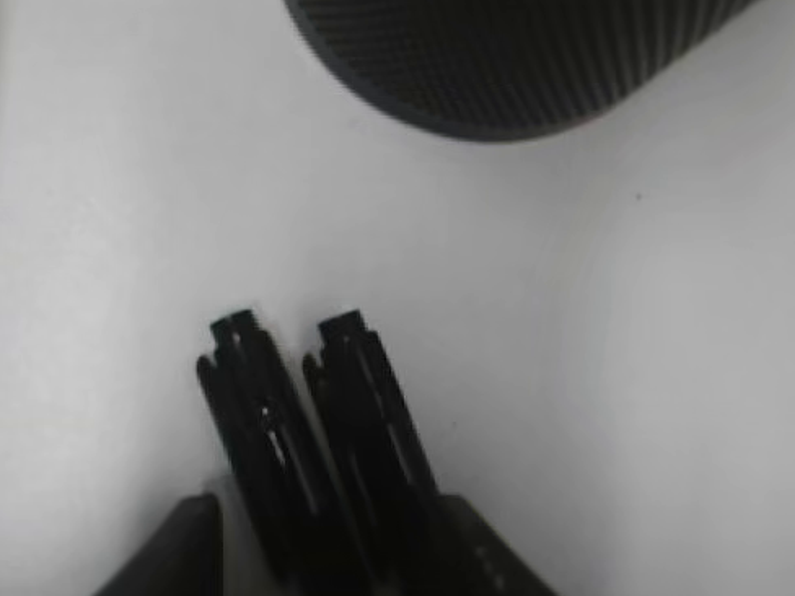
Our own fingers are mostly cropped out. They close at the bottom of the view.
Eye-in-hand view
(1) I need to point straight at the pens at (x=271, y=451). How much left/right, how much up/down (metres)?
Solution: 0.008 to the left, 0.017 up
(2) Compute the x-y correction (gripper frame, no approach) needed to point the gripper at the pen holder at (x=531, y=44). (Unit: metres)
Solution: 0.026 to the right, 0.074 up
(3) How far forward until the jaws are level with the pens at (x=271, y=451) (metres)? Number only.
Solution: 0.008
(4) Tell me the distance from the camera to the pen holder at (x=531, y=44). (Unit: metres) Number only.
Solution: 0.102
